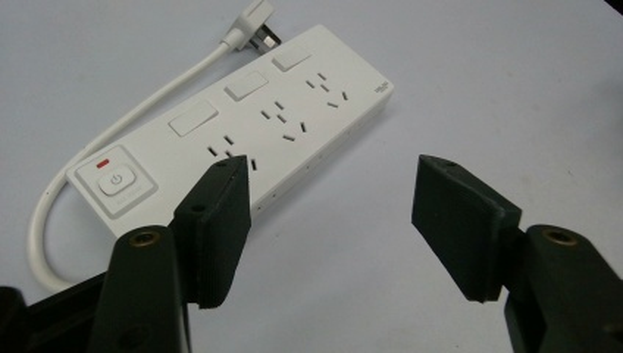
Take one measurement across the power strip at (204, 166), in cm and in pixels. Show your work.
Actual span: about 20.7 cm
Endpoints: (106, 224), (373, 69)
Span in the image = sqrt((373 - 106)^2 + (224 - 69)^2) = 309 px
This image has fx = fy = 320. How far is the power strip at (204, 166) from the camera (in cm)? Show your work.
Depth = focal length * actual span / span in the image = 320 * 20.7 / 309 = 21.4 cm
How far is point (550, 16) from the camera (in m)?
0.379
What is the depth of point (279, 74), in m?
0.231
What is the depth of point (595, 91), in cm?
33.3
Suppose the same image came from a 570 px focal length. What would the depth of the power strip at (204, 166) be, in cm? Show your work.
Depth = focal length * actual span / span in the image = 570 * 20.7 / 309 = 38.2 cm
